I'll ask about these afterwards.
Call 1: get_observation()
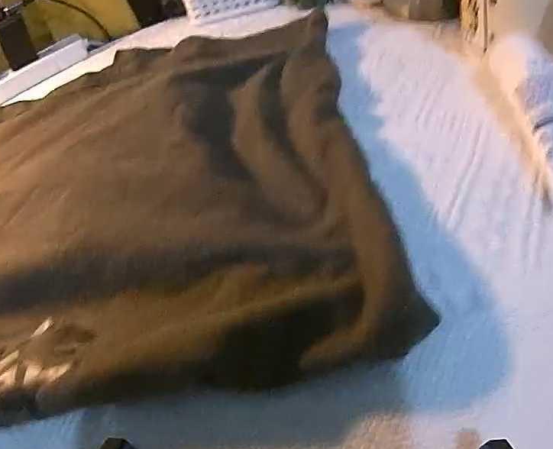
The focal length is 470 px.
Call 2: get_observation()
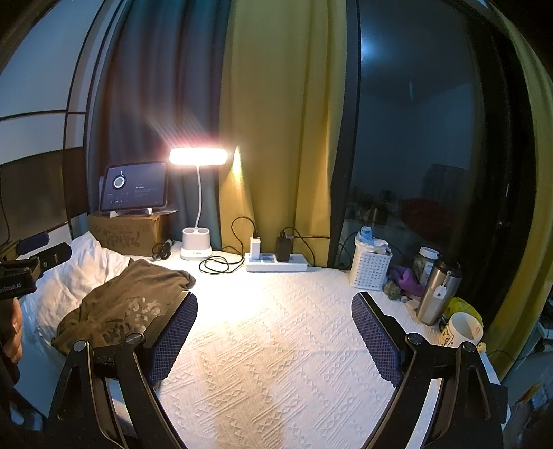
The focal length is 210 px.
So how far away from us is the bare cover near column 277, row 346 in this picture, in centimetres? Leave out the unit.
37.1

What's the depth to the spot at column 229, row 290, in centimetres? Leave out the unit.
51.9

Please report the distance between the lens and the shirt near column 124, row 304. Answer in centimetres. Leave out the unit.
34.8

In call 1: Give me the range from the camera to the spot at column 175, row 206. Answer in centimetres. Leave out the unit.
19.0

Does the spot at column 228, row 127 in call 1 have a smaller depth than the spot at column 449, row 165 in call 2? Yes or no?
yes

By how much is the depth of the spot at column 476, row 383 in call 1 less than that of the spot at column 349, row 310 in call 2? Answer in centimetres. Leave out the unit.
35.5

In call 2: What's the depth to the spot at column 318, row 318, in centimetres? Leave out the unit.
44.8

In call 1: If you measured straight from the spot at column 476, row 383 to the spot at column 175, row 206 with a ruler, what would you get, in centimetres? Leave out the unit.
13.1

